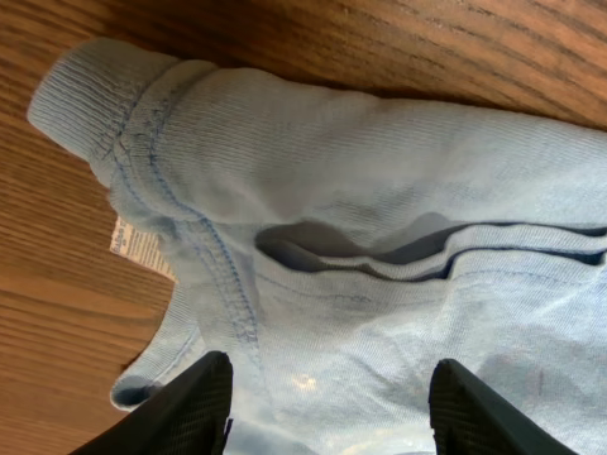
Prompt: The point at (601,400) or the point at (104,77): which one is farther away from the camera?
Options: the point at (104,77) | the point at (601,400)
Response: the point at (601,400)

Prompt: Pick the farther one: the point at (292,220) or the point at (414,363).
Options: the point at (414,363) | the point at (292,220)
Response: the point at (414,363)

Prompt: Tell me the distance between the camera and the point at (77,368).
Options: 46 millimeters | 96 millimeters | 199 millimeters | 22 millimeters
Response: 199 millimeters

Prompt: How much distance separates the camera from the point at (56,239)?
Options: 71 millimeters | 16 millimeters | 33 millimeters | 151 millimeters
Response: 151 millimeters

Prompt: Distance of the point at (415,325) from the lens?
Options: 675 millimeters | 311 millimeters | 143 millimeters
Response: 143 millimeters

